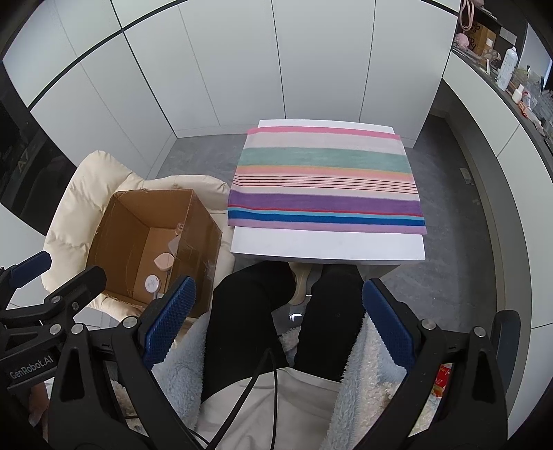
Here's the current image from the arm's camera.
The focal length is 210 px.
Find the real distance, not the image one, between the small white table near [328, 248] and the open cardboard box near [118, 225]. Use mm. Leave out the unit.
607
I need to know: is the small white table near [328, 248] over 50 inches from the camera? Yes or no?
no
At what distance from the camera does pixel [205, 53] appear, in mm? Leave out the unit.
852
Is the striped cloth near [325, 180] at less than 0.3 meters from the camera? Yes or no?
no
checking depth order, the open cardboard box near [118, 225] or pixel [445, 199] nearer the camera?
open cardboard box near [118, 225]
